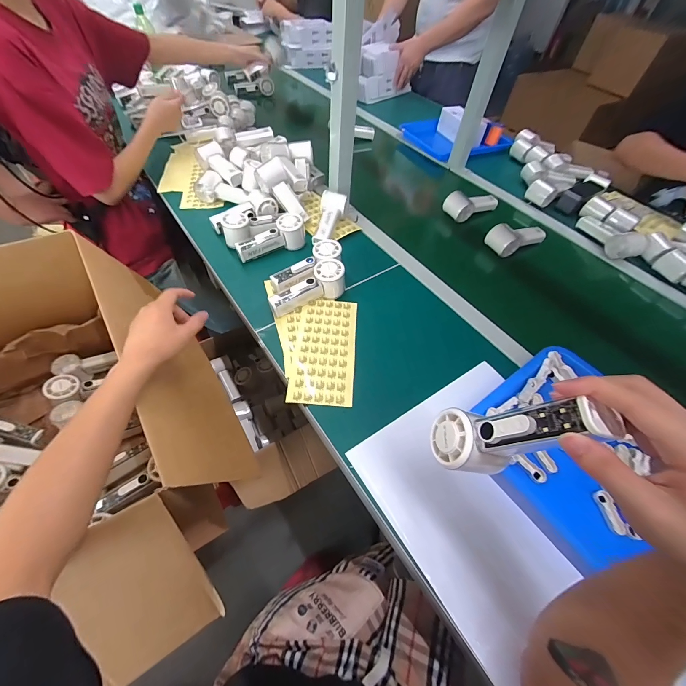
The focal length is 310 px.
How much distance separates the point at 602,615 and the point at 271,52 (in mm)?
1494

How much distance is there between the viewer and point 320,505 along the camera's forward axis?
3.205 feet

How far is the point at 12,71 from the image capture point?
56.6 centimetres

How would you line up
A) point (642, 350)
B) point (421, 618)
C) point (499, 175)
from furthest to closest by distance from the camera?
point (499, 175) → point (642, 350) → point (421, 618)

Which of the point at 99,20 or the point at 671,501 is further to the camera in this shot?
the point at 99,20

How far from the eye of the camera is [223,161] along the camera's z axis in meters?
0.788

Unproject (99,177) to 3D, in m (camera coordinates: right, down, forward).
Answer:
(-0.565, -0.385, 0.719)

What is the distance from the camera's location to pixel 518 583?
0.365 meters

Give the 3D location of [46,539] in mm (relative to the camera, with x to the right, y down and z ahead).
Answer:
(-241, 160, 252)

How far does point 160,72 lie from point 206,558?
71.32 inches

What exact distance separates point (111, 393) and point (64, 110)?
69.6 centimetres

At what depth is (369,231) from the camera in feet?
2.435

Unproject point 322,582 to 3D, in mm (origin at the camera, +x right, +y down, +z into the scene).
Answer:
(-36, 412, 531)

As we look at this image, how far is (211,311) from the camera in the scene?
1.064 m

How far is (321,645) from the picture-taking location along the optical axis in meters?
0.433

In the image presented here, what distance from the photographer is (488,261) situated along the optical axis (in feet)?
2.522

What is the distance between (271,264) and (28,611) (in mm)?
611

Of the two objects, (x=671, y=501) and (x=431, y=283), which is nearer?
(x=671, y=501)

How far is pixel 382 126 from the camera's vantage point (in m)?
1.139

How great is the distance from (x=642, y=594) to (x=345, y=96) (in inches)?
31.77

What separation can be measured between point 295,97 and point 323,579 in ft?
6.850

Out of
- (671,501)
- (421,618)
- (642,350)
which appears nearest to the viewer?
(671,501)

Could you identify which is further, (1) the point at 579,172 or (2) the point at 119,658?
(1) the point at 579,172
